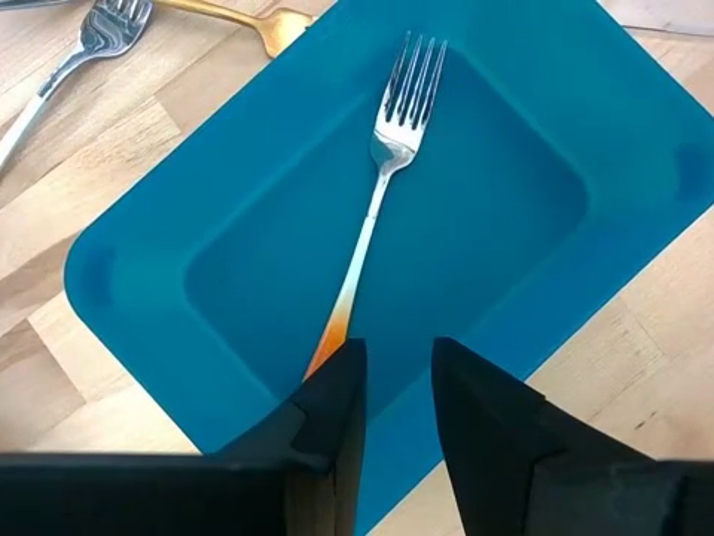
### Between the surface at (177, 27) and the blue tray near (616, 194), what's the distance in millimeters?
206 mm

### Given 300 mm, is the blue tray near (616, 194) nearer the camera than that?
Yes

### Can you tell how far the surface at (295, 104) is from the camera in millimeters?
187 mm

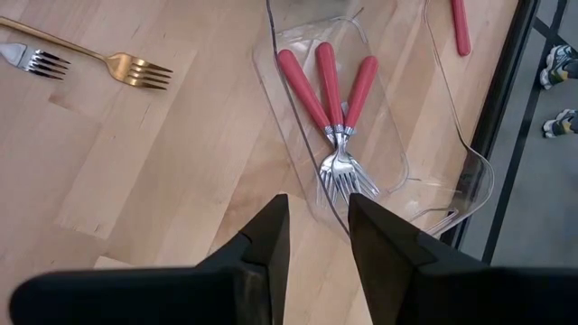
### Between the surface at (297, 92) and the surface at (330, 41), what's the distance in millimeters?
80 mm

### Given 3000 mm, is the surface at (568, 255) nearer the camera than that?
Yes

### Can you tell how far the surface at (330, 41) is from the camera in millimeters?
349 mm

